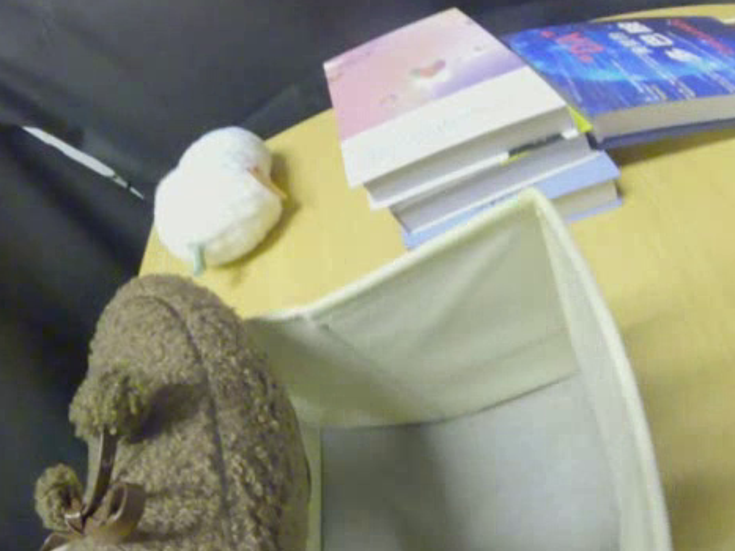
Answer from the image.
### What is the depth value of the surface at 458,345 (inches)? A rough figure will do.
Roughly 8 inches from the viewpoint.

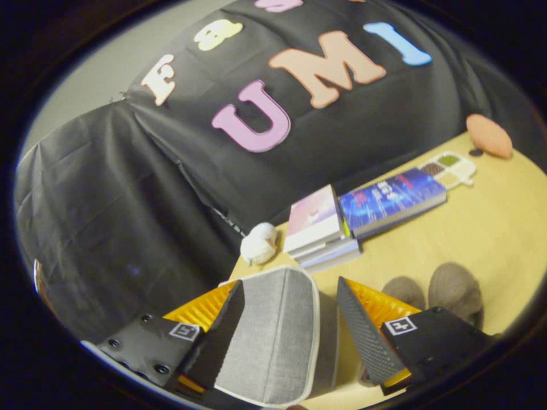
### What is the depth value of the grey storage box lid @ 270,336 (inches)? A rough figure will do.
Roughly 6 inches from the viewpoint.

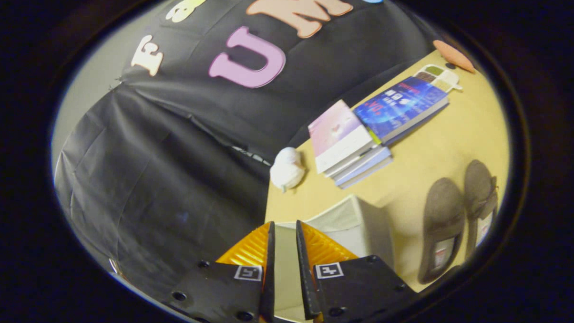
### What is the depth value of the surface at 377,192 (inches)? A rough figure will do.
Roughly 13 inches from the viewpoint.

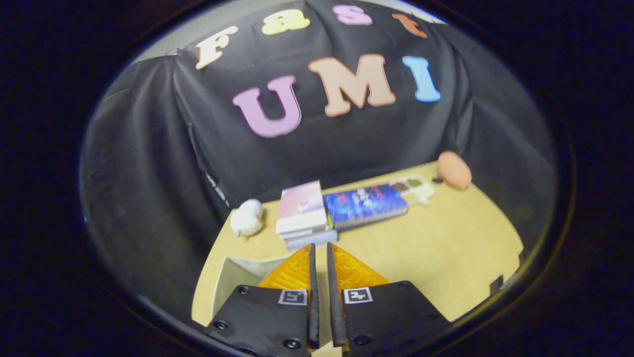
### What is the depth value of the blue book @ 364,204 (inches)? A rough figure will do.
Roughly 20 inches from the viewpoint.

